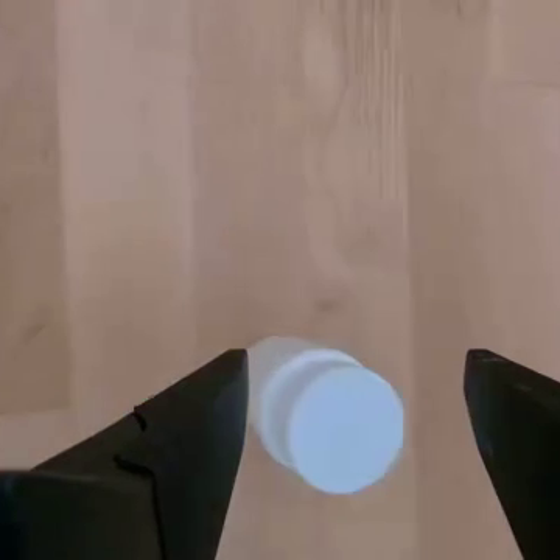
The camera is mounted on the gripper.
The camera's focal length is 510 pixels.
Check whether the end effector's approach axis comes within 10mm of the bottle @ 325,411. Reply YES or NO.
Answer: NO.
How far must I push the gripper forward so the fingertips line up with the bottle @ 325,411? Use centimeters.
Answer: Approx. 1.8cm.
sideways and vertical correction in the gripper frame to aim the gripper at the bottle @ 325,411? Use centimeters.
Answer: 0.5cm to the left, 2.4cm down.
